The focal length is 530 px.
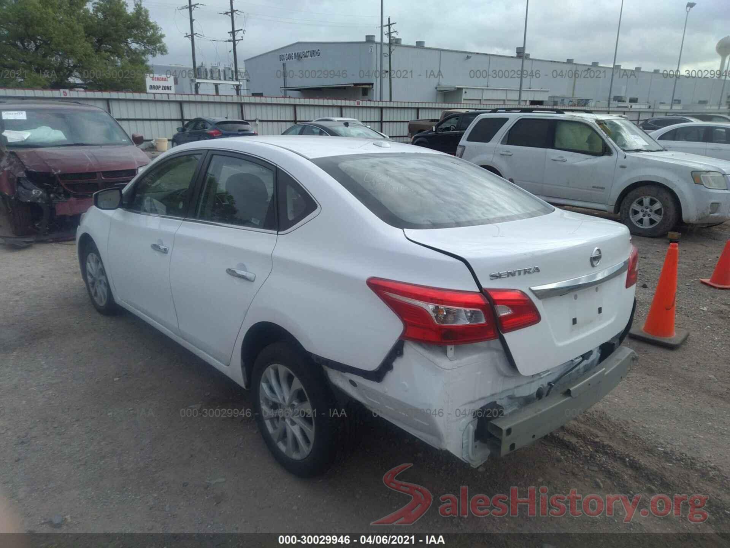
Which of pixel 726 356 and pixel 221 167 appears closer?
pixel 221 167

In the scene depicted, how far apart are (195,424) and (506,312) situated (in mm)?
2187

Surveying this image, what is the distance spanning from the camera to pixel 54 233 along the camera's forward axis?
7.58m

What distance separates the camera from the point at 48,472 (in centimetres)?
286

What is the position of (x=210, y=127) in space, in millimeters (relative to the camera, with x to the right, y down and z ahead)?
(-5446, -5178, 18688)

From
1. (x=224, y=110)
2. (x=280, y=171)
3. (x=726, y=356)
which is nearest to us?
(x=280, y=171)

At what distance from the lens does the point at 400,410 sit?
2176mm

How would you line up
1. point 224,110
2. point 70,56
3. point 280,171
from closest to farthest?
point 280,171
point 224,110
point 70,56

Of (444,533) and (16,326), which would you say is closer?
(444,533)

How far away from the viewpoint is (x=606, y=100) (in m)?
60.9

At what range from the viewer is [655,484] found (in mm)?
2807

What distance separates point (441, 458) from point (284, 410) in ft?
3.17

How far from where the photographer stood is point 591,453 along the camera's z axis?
3.05 meters

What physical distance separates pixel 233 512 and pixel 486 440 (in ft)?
4.30

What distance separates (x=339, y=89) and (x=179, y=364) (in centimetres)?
5206

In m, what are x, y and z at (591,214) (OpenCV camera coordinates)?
(4.65, -1.22, 10.84)

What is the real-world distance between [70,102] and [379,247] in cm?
856

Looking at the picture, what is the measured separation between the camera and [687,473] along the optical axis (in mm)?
2887

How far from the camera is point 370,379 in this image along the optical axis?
2223mm

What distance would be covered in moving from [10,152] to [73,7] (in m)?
33.2

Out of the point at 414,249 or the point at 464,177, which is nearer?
the point at 414,249

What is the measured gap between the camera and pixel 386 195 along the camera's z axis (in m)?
2.63

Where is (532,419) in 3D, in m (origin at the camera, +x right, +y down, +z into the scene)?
(0.71, 0.61, 2.23)
